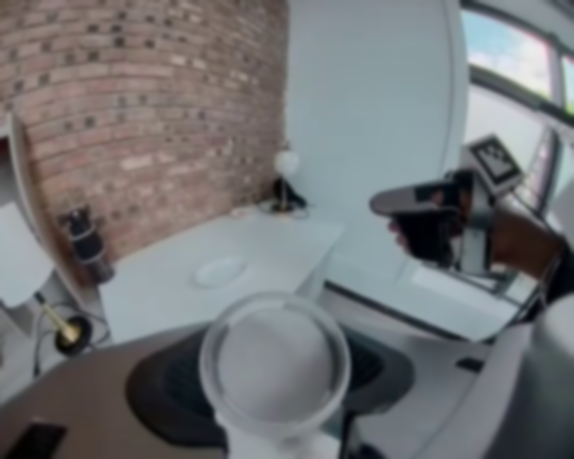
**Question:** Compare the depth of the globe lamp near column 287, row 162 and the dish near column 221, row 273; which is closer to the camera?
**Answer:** The dish is the nearer one.

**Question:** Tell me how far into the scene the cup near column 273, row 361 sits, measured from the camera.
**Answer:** It's roughly 82 millimetres from the lens.

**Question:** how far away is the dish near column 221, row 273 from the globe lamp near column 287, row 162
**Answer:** Estimated: 586 millimetres.

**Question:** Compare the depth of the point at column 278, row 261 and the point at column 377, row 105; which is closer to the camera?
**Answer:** The point at column 278, row 261 is closer.

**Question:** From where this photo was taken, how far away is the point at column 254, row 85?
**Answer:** Estimated at 795 millimetres.

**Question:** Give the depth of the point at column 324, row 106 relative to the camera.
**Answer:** 976 millimetres.

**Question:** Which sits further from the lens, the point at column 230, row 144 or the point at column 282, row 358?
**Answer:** The point at column 230, row 144 is more distant.

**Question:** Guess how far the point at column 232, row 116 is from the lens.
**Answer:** Around 757 millimetres.

